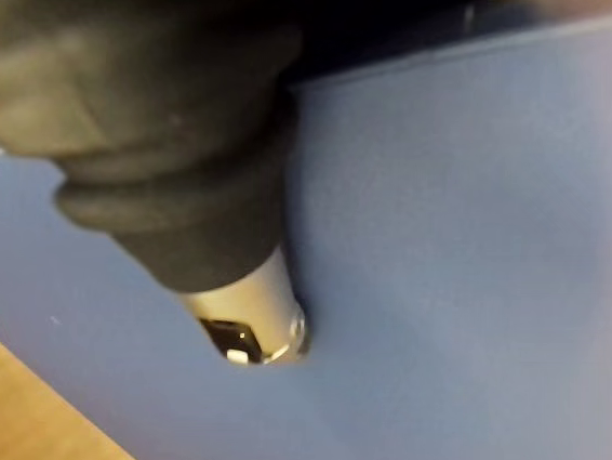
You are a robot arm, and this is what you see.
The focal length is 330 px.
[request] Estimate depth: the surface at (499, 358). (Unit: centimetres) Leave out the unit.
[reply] 15.1
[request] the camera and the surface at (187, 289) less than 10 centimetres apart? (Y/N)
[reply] Y
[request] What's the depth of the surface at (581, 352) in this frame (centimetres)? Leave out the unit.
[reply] 13.6
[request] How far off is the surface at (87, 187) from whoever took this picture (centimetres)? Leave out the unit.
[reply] 6.2
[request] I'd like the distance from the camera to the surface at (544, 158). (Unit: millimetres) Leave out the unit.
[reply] 91
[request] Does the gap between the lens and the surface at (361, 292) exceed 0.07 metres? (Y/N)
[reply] Y
